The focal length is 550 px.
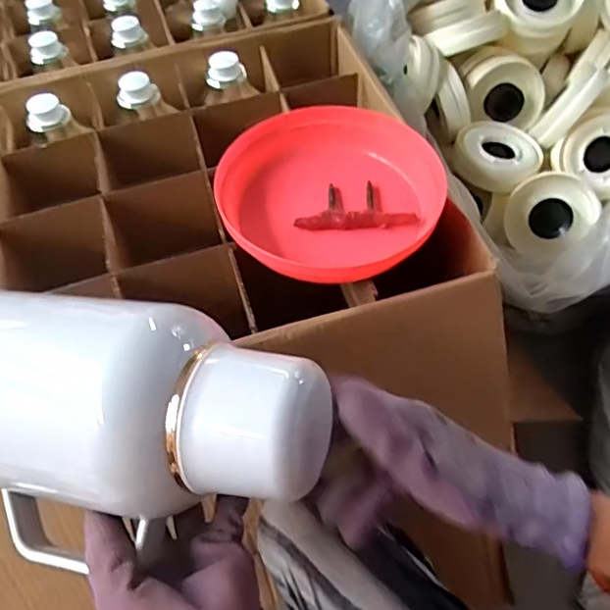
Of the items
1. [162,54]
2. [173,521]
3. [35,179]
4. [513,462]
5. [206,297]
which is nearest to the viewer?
[513,462]

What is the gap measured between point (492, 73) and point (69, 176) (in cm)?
68.7

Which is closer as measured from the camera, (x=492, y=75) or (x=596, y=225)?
(x=596, y=225)

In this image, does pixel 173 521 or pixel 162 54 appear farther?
pixel 162 54

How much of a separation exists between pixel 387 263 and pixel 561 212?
412 millimetres

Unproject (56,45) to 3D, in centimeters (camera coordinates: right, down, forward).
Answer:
(-36.5, -38.1, 81.4)

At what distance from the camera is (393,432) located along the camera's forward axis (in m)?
0.297

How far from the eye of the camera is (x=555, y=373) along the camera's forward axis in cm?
106.5

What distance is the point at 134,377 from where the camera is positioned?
0.320 meters

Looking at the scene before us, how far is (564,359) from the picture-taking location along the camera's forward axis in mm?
1043

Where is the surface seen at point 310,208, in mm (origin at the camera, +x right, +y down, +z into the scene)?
(6, -104, 594)

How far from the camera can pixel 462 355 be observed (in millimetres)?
578

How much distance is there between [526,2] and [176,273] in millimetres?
758

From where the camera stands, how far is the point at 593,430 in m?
0.888

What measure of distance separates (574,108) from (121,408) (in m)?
0.809

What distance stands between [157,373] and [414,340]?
1.046 ft

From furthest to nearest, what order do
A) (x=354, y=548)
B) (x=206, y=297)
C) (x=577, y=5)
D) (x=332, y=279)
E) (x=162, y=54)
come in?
1. (x=577, y=5)
2. (x=162, y=54)
3. (x=206, y=297)
4. (x=332, y=279)
5. (x=354, y=548)

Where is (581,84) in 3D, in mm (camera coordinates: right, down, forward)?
(407, -325, 817)

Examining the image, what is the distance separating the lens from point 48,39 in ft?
2.652

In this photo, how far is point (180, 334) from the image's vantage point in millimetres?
345

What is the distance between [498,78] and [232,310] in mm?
644

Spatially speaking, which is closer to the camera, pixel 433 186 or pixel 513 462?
pixel 513 462

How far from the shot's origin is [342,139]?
62.0cm
